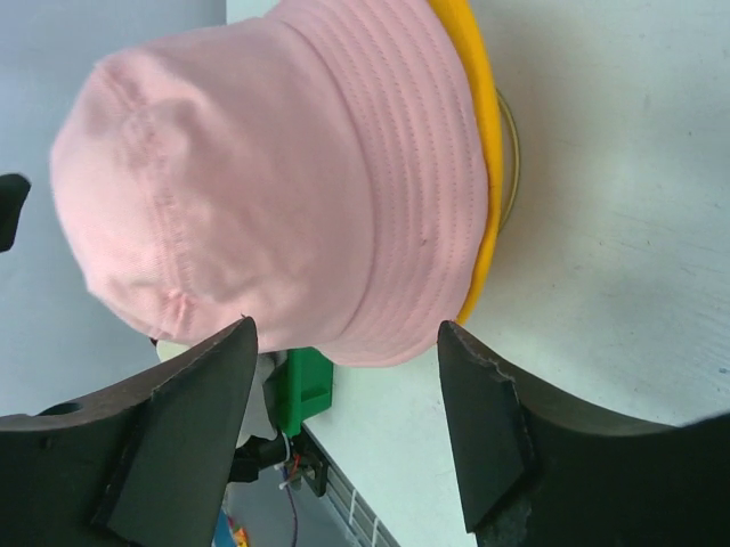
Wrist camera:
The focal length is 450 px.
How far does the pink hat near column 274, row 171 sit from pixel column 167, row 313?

Somewhere around 79 mm.

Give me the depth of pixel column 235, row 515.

Looks like 1059 mm.

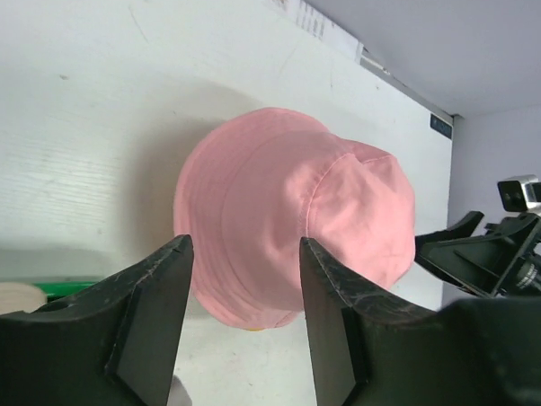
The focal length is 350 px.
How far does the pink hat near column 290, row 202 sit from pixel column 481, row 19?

Somewhere around 526 mm.

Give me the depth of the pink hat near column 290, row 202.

Looks like 261 mm.

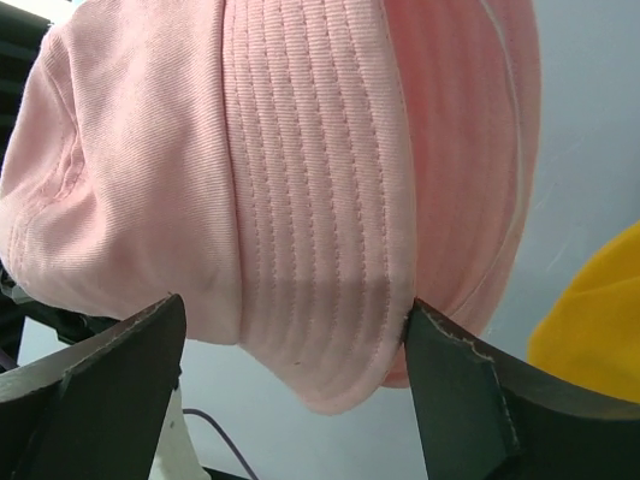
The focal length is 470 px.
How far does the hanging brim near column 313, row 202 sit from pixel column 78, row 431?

Somewhere around 83 mm.

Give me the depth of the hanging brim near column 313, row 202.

Looks like 138 mm.

